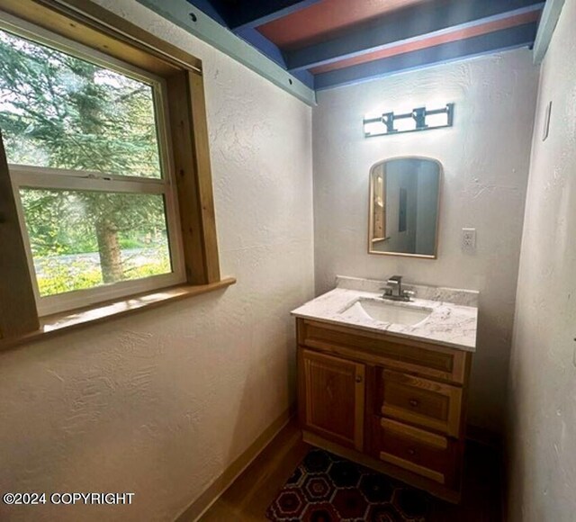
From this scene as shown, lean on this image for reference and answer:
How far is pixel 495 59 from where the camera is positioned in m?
1.42

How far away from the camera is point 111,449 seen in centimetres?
102

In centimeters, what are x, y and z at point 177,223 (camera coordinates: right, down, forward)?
(-47, -16, 126)

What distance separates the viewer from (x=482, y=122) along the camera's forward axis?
149 centimetres

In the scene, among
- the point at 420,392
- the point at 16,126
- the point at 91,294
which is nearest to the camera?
the point at 16,126

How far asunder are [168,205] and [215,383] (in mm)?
840

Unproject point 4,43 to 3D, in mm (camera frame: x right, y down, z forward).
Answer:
(-753, -578, 787)

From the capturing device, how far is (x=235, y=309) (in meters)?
1.47

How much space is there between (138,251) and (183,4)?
3.05 feet

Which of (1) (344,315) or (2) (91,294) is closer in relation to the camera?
(2) (91,294)

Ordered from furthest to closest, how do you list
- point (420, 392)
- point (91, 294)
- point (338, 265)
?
1. point (338, 265)
2. point (420, 392)
3. point (91, 294)

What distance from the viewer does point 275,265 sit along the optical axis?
5.66 feet

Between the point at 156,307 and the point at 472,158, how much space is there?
5.47 feet

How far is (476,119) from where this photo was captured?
59.1 inches

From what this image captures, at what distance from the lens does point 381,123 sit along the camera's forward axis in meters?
1.71

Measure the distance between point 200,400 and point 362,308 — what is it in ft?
3.30

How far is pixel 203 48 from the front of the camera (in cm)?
120

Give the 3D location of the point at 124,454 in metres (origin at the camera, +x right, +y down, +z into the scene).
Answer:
(-0.59, 0.69, 1.06)

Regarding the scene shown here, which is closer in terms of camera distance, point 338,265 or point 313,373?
point 313,373

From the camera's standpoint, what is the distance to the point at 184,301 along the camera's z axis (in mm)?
1218

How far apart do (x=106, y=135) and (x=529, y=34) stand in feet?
5.95

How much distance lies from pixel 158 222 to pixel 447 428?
152 cm

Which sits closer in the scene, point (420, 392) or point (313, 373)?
point (420, 392)
